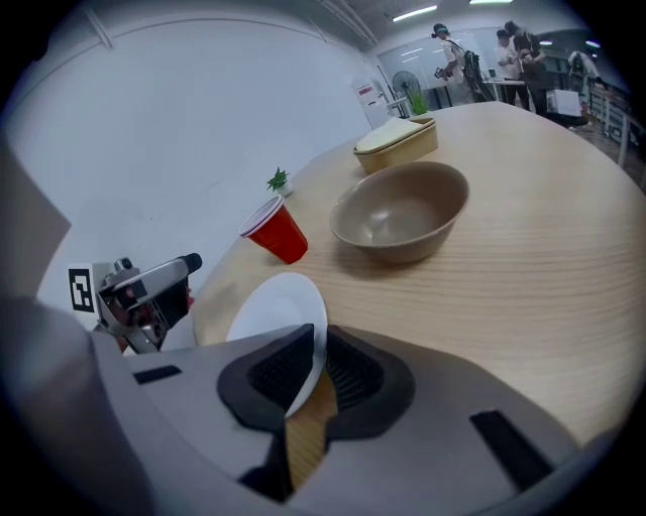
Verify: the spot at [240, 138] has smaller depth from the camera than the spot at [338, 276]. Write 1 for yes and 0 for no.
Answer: 0
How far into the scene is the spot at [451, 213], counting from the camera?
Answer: The z-distance from the camera to the spot at [451, 213] is 104 millimeters.
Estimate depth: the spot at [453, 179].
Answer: The estimated depth of the spot at [453, 179] from the camera is 95 millimeters.
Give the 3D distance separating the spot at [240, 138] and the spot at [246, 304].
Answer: The vector from the spot at [240, 138] to the spot at [246, 304] has a length of 776 millimeters.
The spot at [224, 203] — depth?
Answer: Relative to the camera, the spot at [224, 203] sits at a depth of 544 millimeters.
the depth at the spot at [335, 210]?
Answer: The depth of the spot at [335, 210] is 152 millimeters.
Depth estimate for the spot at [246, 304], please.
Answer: From the viewpoint of this photo, the spot at [246, 304] is 174 millimeters away.
